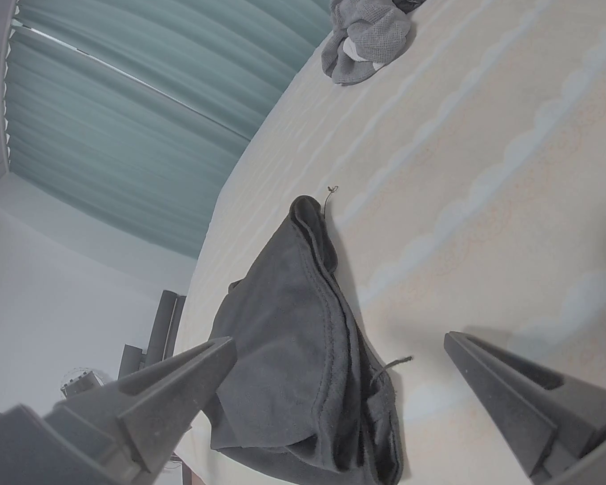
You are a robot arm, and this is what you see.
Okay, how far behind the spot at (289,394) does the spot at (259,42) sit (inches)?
About 36.3in.
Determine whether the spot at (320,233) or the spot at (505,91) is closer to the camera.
The spot at (505,91) is the nearer one.
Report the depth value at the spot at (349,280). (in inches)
6.6in.
